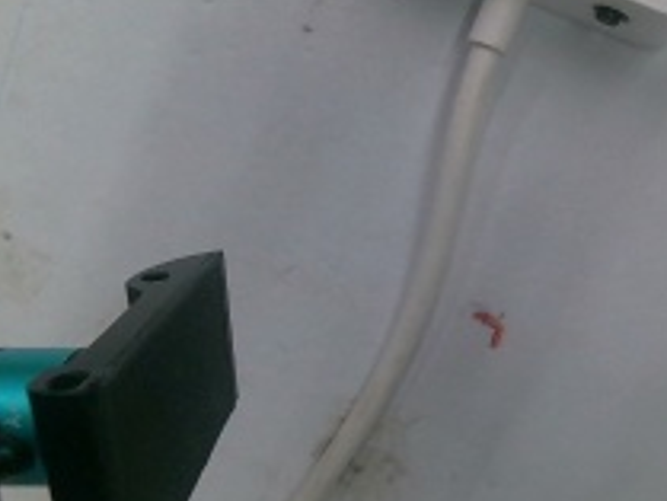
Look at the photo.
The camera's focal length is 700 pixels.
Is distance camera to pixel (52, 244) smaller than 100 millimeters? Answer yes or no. no
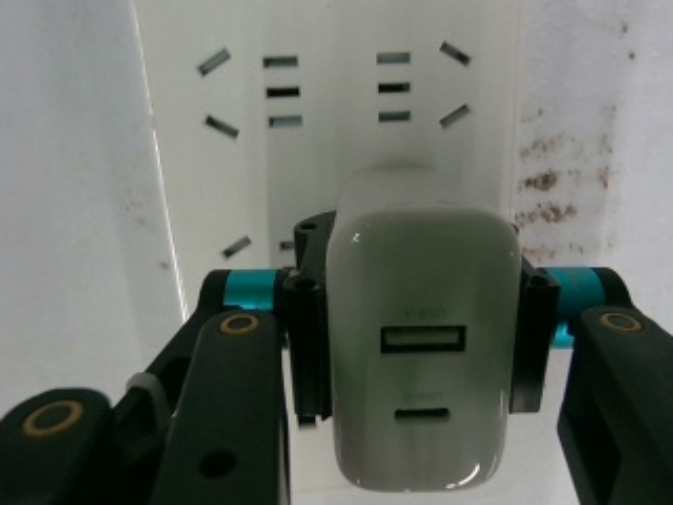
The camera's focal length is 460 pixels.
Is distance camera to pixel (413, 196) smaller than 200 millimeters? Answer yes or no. yes
